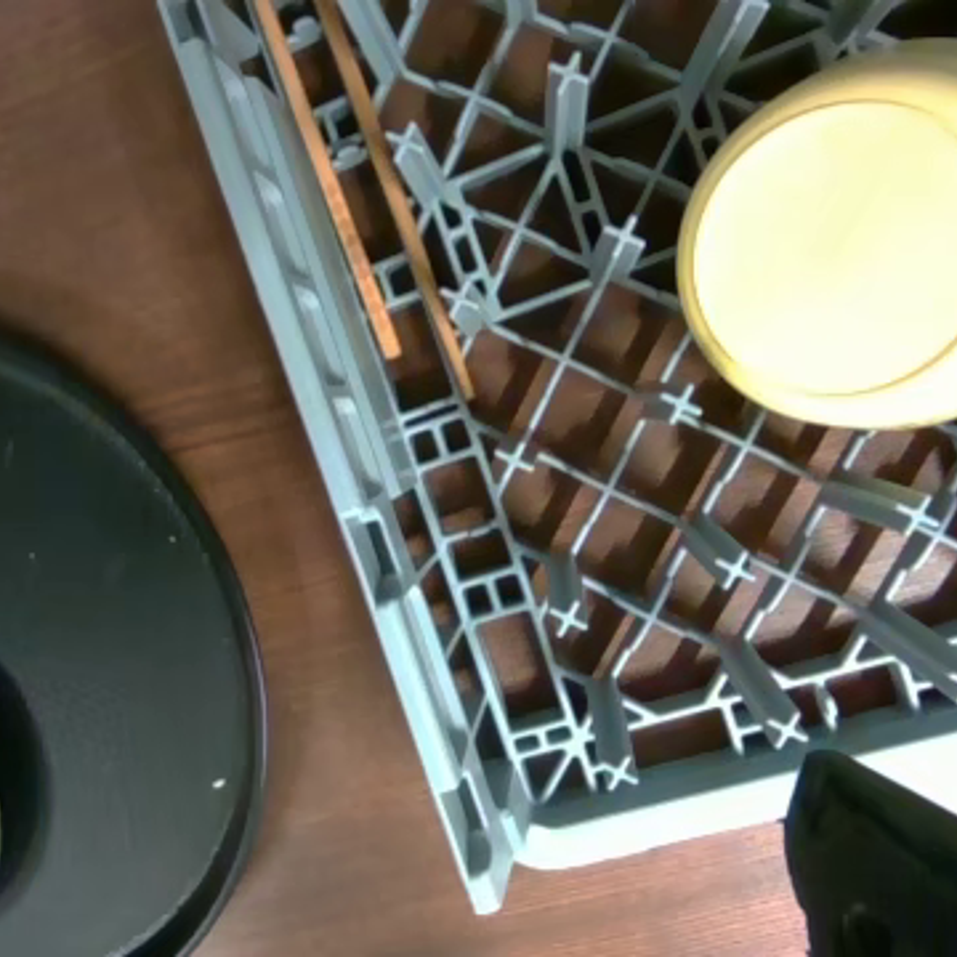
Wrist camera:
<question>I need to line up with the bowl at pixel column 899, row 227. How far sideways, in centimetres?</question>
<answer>Right by 14.1 cm.</answer>
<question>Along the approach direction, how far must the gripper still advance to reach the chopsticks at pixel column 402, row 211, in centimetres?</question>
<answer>Roughly 28.1 cm.</answer>
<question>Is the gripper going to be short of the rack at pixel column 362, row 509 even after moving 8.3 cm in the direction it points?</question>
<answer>Yes.</answer>
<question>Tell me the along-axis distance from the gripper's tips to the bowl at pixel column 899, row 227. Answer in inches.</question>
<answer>Roughly 6.6 in.</answer>
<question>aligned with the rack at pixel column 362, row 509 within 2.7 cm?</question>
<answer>No.</answer>
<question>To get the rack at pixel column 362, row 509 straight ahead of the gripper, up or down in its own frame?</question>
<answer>Down.</answer>
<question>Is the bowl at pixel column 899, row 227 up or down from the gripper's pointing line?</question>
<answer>Up.</answer>
